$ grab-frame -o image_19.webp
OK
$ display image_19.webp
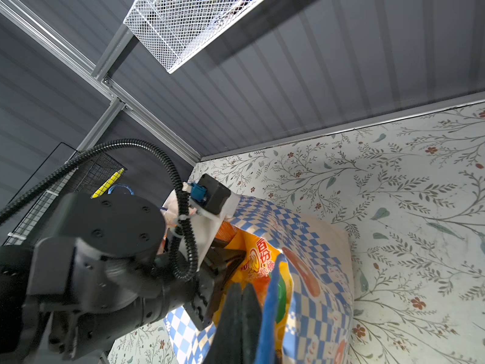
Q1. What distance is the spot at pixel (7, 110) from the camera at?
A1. It's roughly 54.5 centimetres from the lens.

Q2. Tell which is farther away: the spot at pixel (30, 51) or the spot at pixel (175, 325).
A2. The spot at pixel (30, 51) is the more distant one.

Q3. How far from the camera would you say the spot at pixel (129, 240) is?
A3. It's about 13.7 centimetres away.

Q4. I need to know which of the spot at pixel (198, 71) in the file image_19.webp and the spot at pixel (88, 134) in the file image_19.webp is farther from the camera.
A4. The spot at pixel (88, 134) in the file image_19.webp is more distant.

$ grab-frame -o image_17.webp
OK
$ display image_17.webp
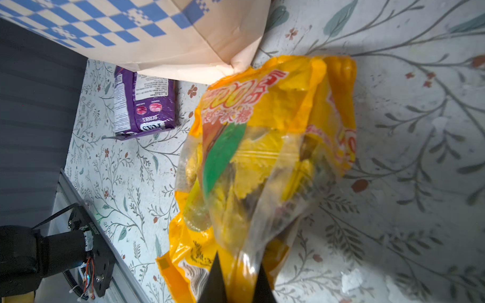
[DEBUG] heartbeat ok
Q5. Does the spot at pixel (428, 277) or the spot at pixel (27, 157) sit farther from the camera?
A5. The farther one is the spot at pixel (27, 157).

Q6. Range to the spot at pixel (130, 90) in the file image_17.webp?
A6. Estimated at 24.2 centimetres.

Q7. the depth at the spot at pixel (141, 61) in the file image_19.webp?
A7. The spot at pixel (141, 61) in the file image_19.webp sits about 59.1 centimetres away.

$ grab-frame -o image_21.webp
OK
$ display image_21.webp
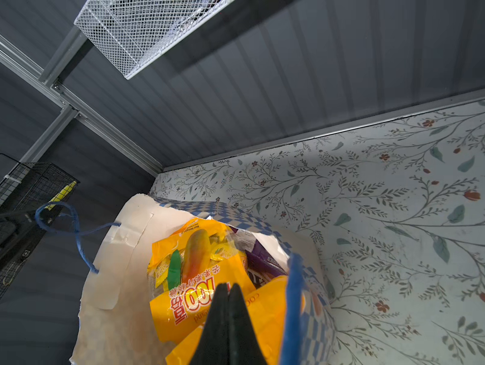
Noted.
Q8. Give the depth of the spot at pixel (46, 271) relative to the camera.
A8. Looks like 57.4 centimetres.

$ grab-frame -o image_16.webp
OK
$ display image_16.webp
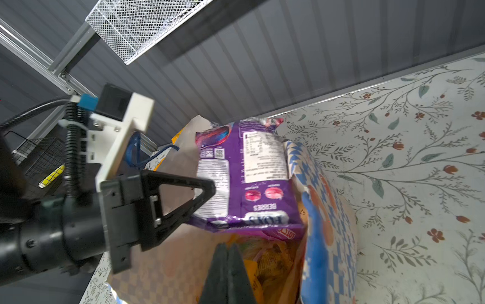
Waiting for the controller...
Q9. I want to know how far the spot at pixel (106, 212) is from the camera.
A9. That's 13.0 centimetres.

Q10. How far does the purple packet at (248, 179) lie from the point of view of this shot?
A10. Looks like 21.8 centimetres.

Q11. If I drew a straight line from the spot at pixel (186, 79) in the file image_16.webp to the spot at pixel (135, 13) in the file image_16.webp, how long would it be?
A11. ~26.0 centimetres

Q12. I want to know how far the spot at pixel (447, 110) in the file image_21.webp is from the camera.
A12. It's 40.1 centimetres away.

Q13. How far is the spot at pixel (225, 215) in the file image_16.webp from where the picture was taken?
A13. It's about 20.6 centimetres away.

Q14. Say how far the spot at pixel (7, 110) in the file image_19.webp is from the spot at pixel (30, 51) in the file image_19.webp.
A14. Estimated: 17.9 centimetres.

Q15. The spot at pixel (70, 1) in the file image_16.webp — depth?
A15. About 45.0 centimetres from the camera.

